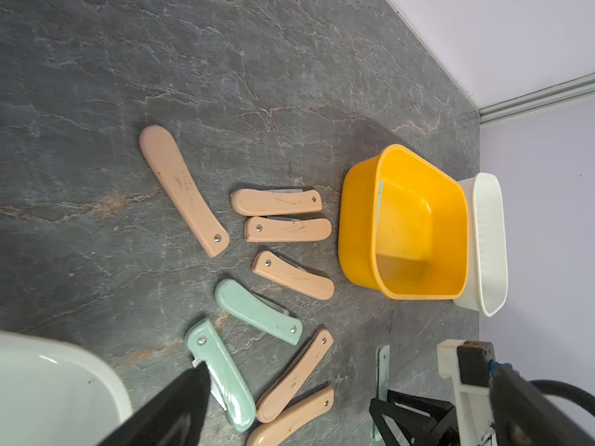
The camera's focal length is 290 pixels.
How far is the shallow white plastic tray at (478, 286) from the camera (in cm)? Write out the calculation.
Physical size ≈ 24.1 cm
Edge pixels: (479, 311), (485, 173)
Size in pixels = sqrt((485 - 479)^2 + (311 - 173)^2) = 138 px
Depth = focal length * physical size / size in pixels = 290 * 24.1 / 138 = 50.6 cm
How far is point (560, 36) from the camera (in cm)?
54.1
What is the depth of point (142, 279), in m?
0.205
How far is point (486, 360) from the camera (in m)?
0.242
